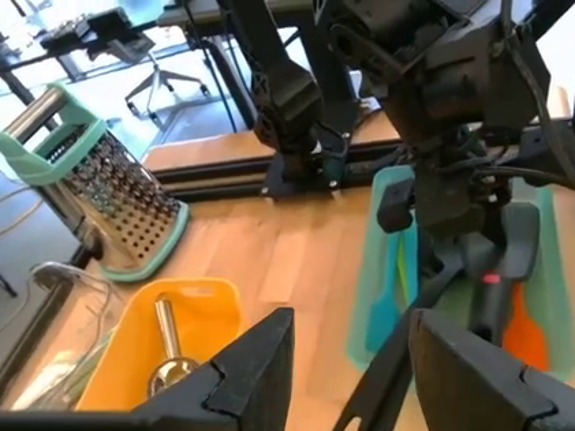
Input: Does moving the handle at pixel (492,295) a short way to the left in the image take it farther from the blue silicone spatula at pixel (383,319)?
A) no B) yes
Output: A) no
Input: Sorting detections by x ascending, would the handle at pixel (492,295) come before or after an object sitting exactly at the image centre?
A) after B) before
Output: A) after
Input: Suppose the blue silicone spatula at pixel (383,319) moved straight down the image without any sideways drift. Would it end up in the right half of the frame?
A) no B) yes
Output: B) yes
